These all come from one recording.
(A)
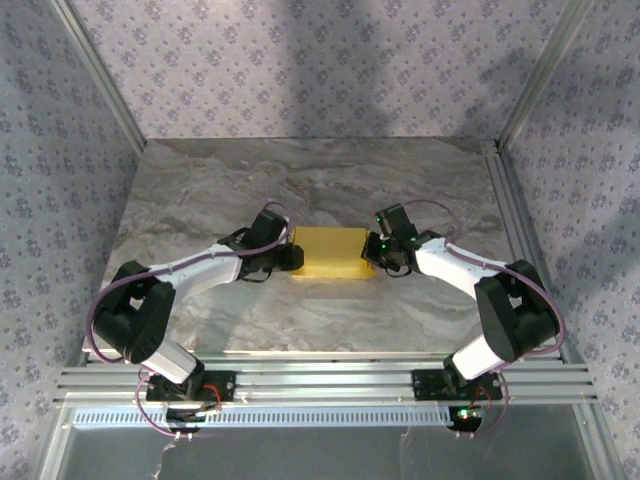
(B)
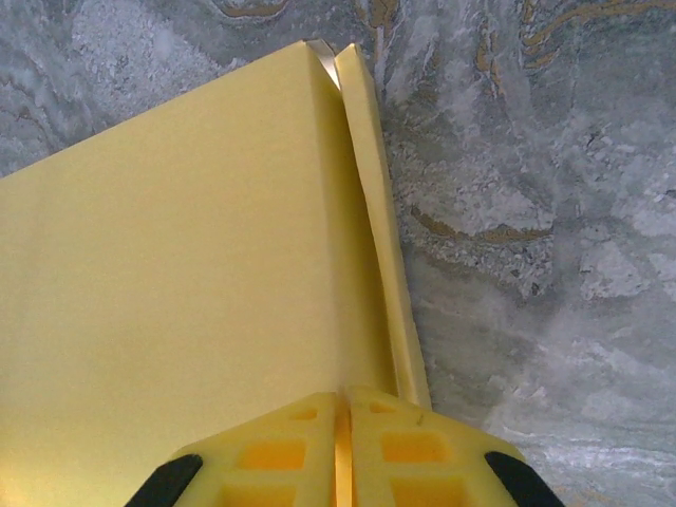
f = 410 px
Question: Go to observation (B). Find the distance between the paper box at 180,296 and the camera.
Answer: Maybe 4.8 inches.

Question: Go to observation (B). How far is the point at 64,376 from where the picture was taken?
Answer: Roughly 5.7 inches from the viewpoint.

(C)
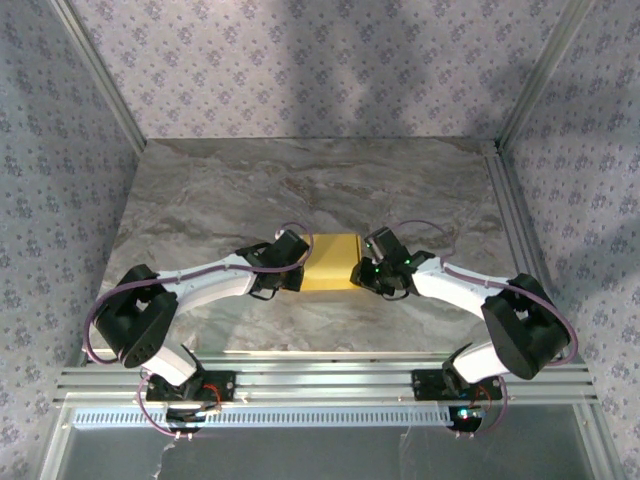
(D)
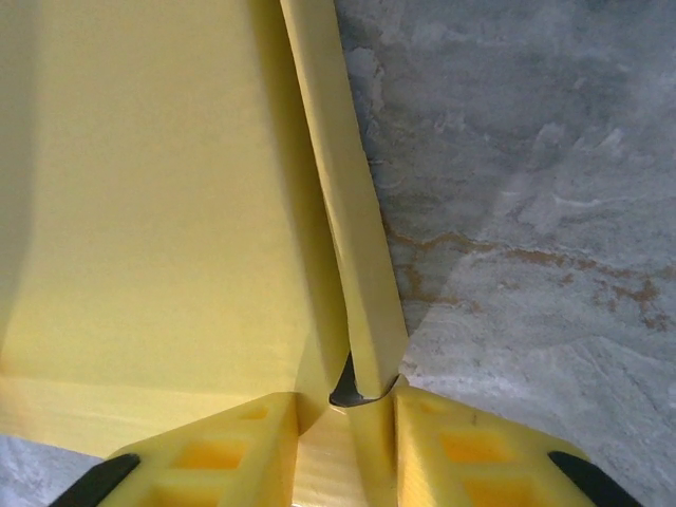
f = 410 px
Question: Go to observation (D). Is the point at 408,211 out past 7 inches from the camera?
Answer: nope

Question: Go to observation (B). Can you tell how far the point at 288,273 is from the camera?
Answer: 4.2 inches, roughly.

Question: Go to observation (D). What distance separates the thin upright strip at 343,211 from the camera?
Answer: 3.5 inches or so.

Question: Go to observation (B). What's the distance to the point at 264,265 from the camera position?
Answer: Its depth is about 4.3 inches.

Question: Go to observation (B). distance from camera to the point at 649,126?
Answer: It's 3.9 inches away.

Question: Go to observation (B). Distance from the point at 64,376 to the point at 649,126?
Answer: Around 7.7 inches, point to point.

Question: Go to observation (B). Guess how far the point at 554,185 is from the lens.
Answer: About 4.4 inches from the camera.

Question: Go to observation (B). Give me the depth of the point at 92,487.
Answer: Around 5.4 inches.

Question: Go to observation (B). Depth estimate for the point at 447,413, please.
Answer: About 5.2 inches from the camera.

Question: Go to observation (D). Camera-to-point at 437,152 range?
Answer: Close to 4.0 inches.

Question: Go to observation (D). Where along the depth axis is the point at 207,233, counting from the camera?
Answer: About 4.8 inches from the camera.

